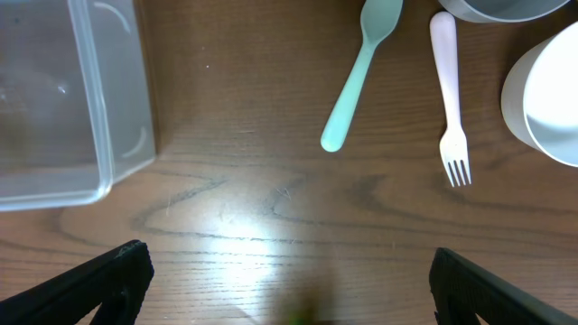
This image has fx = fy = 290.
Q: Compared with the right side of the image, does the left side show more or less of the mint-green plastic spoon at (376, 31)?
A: less
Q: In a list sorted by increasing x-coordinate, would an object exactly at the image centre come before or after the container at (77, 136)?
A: after
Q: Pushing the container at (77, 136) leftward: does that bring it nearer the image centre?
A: no
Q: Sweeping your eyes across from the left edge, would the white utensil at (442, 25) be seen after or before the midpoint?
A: after
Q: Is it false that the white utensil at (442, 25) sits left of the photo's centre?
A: yes
